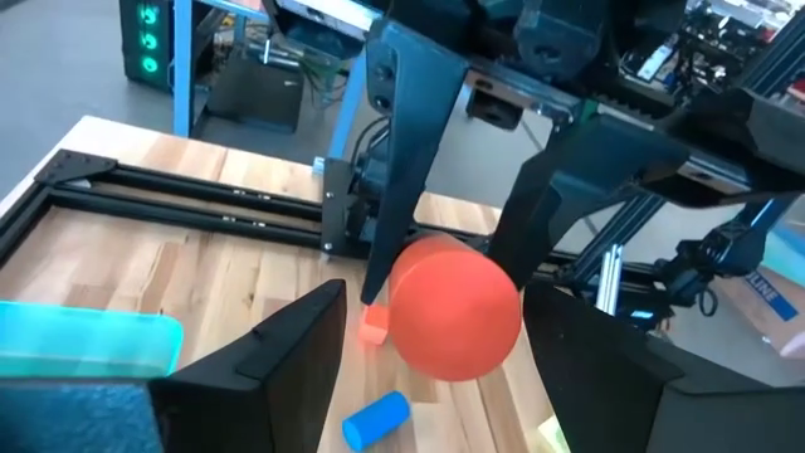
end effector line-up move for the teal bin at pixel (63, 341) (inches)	12 left and 6 down
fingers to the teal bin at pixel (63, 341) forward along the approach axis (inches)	7
